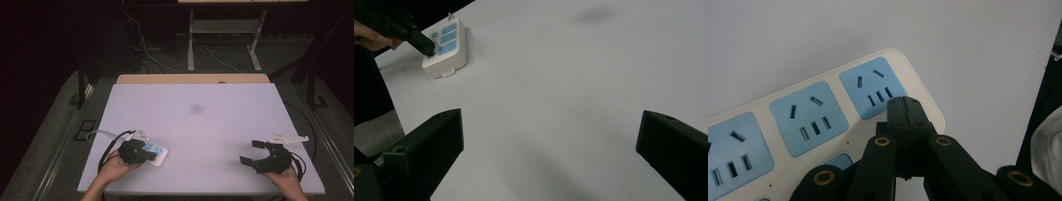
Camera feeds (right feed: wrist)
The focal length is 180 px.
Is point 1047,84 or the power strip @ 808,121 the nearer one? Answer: power strip @ 808,121
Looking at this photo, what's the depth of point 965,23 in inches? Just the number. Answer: 7.5
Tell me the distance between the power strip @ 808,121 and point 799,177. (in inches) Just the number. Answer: 1.1
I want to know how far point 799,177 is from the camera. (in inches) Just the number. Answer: 3.7
